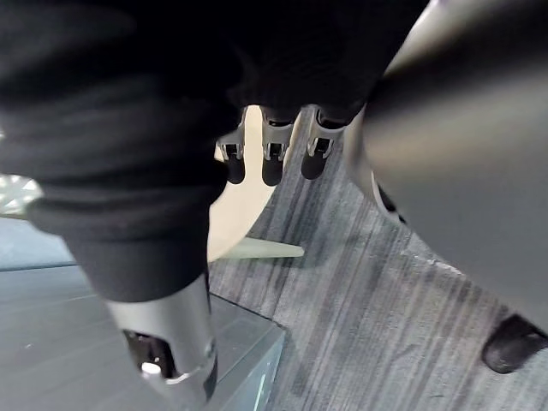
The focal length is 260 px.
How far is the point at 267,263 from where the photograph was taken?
0.672 metres

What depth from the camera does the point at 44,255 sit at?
605 millimetres

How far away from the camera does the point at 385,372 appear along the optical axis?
1.874ft

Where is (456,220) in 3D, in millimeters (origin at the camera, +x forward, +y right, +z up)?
(72, 53, -1)

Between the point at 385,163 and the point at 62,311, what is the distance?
611 millimetres

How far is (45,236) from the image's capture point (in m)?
0.599

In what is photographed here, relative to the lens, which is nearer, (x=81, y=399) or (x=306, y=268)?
(x=81, y=399)

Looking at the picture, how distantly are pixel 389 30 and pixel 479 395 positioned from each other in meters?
0.737

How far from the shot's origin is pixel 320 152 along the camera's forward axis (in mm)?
161

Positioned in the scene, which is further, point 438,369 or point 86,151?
point 438,369

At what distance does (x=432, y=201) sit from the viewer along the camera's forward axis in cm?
7.7

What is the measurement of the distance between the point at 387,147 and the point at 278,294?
2.018 feet

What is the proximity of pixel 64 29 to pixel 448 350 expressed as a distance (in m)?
0.712

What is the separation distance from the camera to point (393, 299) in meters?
0.568

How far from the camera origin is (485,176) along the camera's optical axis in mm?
61

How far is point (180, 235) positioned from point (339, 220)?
58.4 cm

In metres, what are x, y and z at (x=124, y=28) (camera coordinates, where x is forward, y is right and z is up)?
(0.038, -0.021, 0.028)

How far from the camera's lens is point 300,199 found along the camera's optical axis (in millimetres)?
644

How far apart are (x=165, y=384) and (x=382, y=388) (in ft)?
2.182

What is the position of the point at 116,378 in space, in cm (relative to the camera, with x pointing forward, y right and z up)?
(36.9, -22.1, -23.7)

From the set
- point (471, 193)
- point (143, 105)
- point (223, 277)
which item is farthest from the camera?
point (223, 277)

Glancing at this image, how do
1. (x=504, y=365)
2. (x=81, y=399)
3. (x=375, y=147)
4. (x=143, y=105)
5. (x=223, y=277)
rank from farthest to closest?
(x=223, y=277) > (x=504, y=365) > (x=81, y=399) > (x=375, y=147) > (x=143, y=105)
